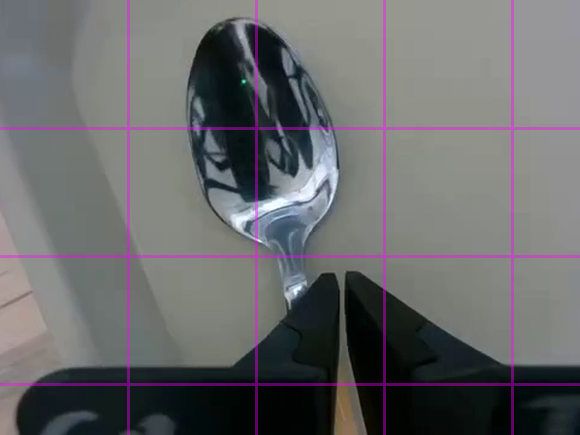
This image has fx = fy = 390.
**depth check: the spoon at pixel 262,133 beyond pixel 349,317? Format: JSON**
{"result": true}

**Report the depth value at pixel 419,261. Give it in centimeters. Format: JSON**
{"result_cm": 12.0}

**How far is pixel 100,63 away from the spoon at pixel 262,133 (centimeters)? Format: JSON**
{"result_cm": 6.2}

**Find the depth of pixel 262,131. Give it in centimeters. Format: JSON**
{"result_cm": 11.8}

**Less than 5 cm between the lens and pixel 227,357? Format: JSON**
{"result": false}

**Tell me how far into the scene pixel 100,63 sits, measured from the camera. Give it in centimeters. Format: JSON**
{"result_cm": 13.2}

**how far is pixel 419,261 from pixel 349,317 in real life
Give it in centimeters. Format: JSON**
{"result_cm": 3.9}

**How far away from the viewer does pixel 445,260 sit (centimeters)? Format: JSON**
{"result_cm": 11.9}

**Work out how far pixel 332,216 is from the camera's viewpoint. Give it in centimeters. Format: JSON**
{"result_cm": 12.4}

